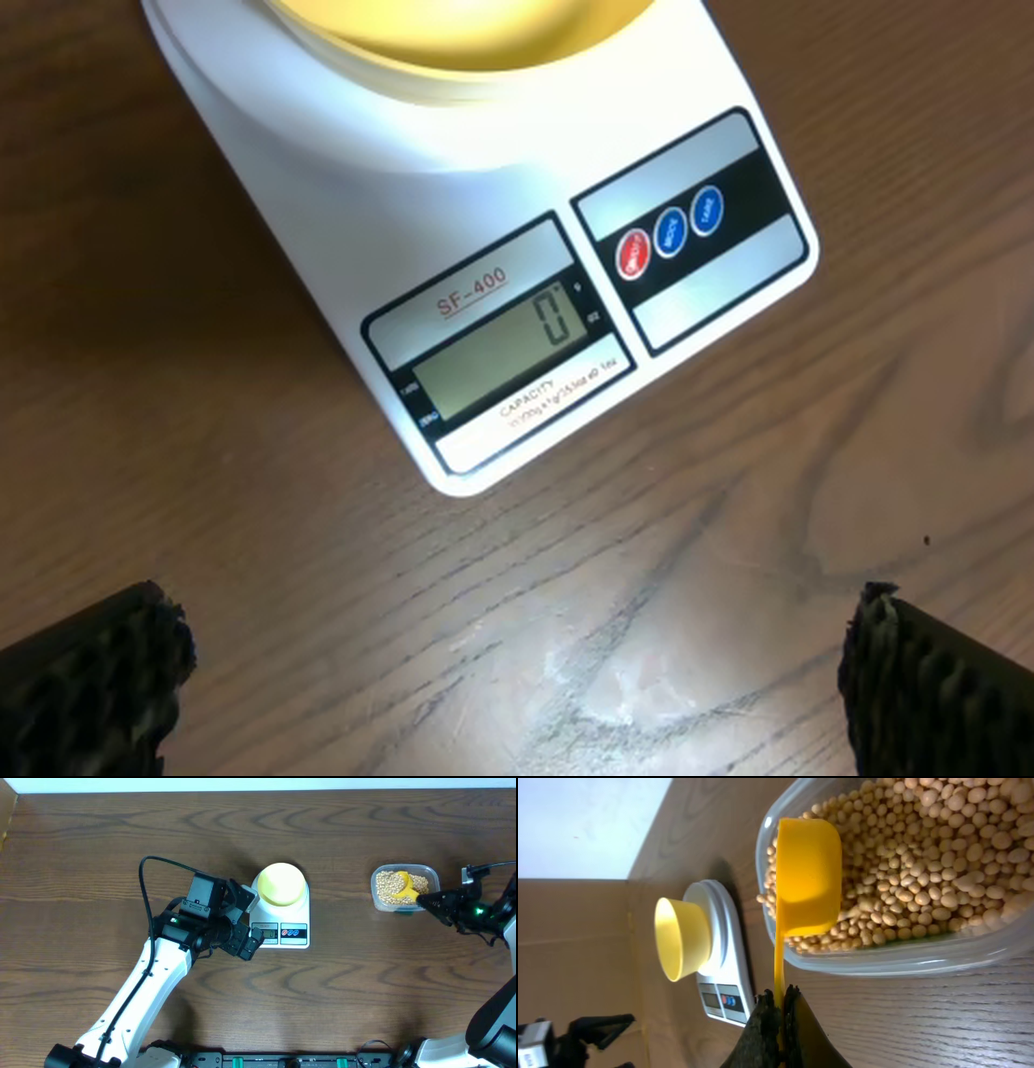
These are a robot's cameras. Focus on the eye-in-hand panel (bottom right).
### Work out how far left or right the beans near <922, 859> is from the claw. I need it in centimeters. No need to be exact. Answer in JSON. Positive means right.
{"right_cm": 8}

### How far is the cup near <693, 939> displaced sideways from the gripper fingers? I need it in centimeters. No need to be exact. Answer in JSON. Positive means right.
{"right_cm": -10}

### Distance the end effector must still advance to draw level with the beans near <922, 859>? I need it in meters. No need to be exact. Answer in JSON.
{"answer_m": 0.07}

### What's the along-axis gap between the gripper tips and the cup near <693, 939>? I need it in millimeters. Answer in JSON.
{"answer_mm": 224}

